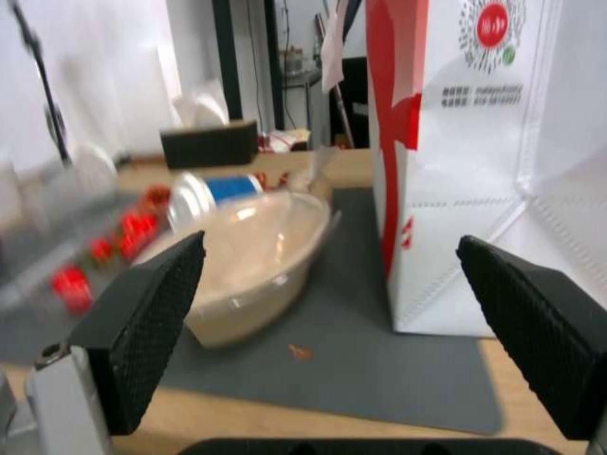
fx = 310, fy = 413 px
Q1. Need the farther of the tan round bowl near (253,253) and the takeout bag near (480,176) from the camera.
A1. The tan round bowl.

Q2. How far is point (289,103) from me, looking through this camera?
A2. 1854 mm.

Q3. Estimate depth: the table near (253,413).
A3. 237 mm.

Q4. What's the z-distance of point (18,90) from the camera?
A4. 984 mm.

